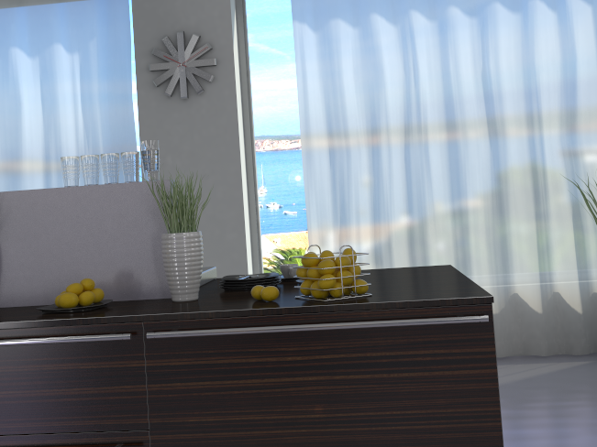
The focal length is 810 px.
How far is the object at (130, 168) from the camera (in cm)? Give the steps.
Endpoints: (128, 151), (131, 182)
True size ≈ 12.0 cm
Size in pixels = √((131 − 128)² + (182 − 151)²) = 31 px
Distance = focal length × true size ÷ size in pixels = 810 × 12.0 ÷ 31 = 313.5 cm
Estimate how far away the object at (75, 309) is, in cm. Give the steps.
Endpoints: (37, 308), (112, 302)
True size ≈ 26.7 cm
Size in pixels = √((112 − 37)² + (308 − 302)²) = 75 px
Distance = focal length × true size ÷ size in pixels = 810 × 26.7 ÷ 75 = 288.4 cm
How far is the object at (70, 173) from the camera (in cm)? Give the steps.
Endpoints: (70, 156), (71, 186)
True size ≈ 11.6 cm
Size in pixels = √((71 − 70)² + (186 − 156)²) = 30 px
Distance = focal length × true size ÷ size in pixels = 810 × 11.6 ÷ 30 = 313.2 cm
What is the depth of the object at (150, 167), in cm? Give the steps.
Endpoints: (146, 150), (148, 180)
True size ≈ 11.8 cm
Size in pixels = √((148 − 146)² + (180 − 150)²) = 30 px
Distance = focal length × true size ÷ size in pixels = 810 × 11.8 ÷ 30 = 318.6 cm
